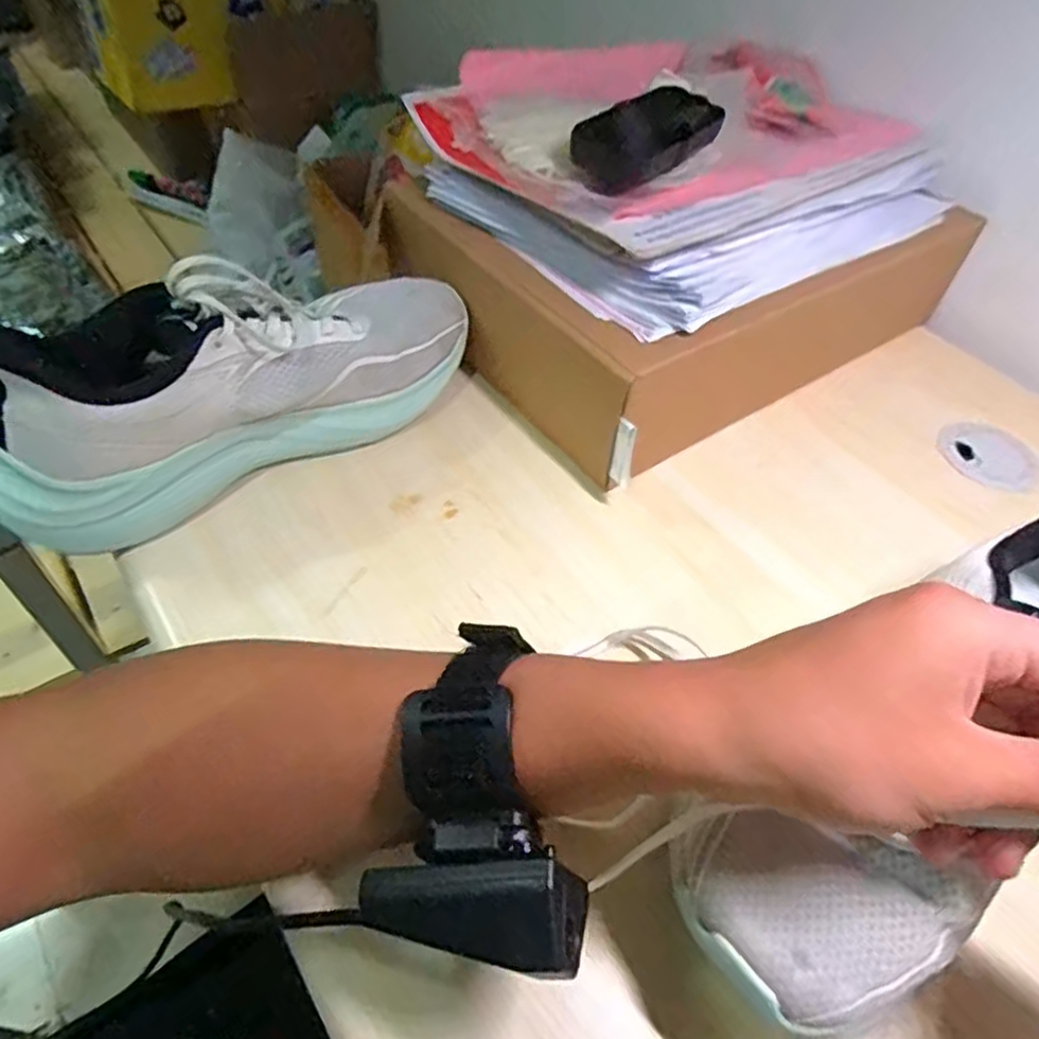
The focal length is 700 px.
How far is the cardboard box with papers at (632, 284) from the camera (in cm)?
50.6
